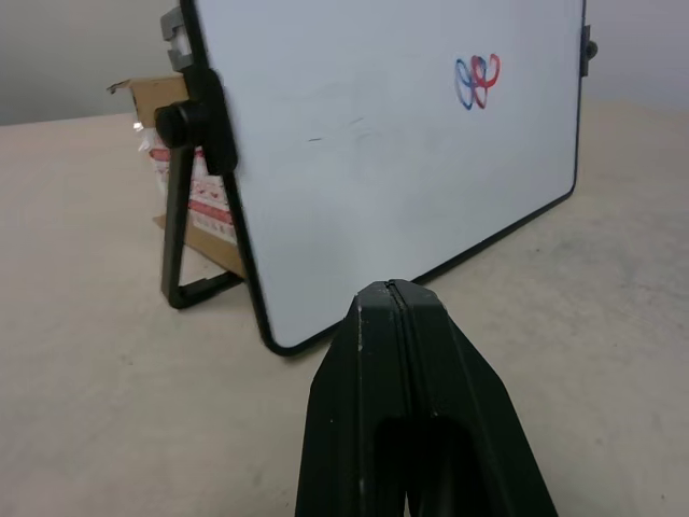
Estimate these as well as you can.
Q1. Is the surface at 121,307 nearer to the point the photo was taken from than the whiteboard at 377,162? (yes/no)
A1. No.

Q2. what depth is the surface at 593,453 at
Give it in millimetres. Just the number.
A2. 146

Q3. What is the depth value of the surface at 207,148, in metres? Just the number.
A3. 0.142

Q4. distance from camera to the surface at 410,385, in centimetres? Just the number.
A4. 6.3

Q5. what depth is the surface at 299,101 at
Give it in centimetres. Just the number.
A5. 16.1

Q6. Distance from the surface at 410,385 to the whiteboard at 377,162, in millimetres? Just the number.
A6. 143

